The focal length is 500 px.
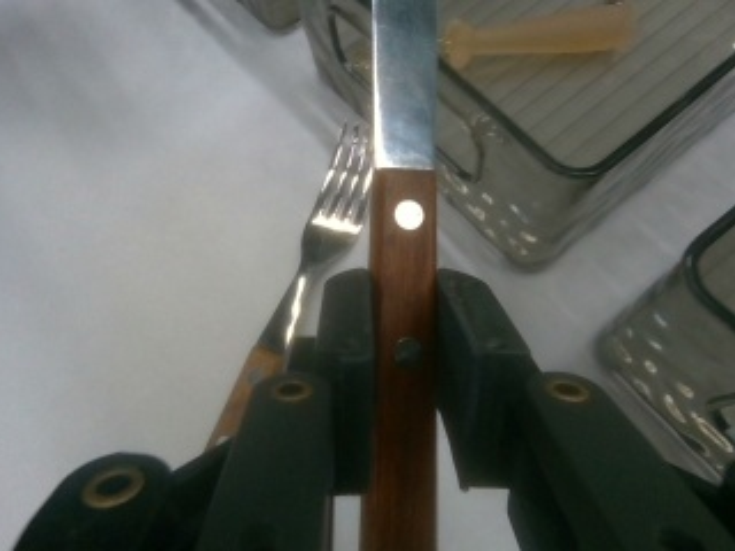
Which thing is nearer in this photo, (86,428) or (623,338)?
(623,338)

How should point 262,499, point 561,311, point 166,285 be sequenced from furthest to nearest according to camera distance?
1. point 166,285
2. point 561,311
3. point 262,499

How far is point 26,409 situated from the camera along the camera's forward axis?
20.5 centimetres

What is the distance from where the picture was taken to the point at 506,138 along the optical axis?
14.1 centimetres

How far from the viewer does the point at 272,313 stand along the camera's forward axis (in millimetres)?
208

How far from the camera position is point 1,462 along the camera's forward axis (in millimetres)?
199

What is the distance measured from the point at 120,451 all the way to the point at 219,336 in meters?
0.059

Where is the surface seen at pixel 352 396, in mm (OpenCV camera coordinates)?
(-2, 17, 71)

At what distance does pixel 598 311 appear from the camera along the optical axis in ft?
0.633

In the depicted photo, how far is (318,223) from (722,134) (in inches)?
6.91

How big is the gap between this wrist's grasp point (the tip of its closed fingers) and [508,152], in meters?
0.064

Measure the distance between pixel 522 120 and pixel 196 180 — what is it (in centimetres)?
15.4

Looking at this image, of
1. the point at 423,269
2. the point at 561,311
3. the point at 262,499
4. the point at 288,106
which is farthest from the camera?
the point at 288,106

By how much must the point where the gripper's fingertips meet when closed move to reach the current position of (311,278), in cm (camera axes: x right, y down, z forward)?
(-3.0, -0.7, 9.8)

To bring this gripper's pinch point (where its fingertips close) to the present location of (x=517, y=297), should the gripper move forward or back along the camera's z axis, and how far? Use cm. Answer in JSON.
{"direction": "forward", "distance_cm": 8.6}

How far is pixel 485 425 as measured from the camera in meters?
0.072

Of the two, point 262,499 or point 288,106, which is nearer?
point 262,499

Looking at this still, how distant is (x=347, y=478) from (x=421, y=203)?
46 mm

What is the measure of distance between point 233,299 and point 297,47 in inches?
5.48

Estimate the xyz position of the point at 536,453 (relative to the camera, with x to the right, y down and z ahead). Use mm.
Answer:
(22, 23, 64)

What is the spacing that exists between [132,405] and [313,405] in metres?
0.166

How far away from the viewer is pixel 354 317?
3.15 inches

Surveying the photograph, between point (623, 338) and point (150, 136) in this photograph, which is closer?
point (623, 338)

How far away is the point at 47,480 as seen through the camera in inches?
7.64

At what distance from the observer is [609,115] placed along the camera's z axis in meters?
0.221

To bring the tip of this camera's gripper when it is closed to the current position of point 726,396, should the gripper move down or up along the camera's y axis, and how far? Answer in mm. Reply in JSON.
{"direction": "down", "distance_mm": 24}

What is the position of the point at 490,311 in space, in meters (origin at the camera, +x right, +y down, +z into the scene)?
(0.020, 0.006, 0.081)
